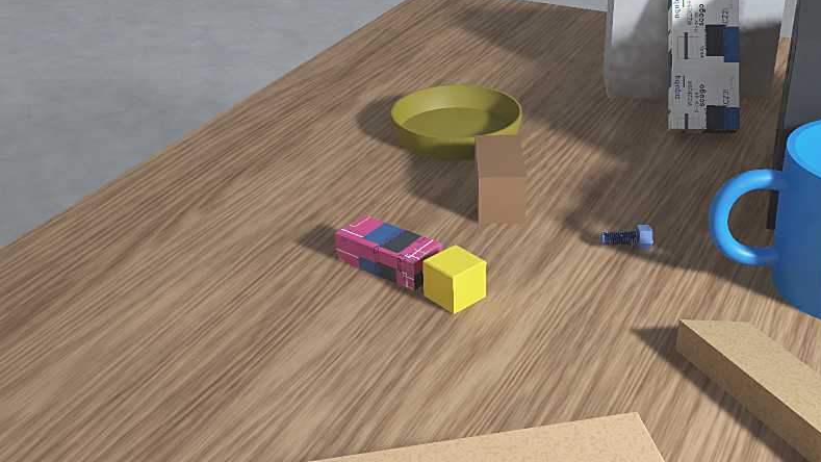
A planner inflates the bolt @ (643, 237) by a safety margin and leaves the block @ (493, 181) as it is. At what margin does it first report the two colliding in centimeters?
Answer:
5 cm
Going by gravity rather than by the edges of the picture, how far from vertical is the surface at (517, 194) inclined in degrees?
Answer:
0 degrees
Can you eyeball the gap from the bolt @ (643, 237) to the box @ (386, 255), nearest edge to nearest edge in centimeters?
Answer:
9 cm
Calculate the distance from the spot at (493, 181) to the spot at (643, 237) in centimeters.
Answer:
9 cm
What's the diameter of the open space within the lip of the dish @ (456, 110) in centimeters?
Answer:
9 cm
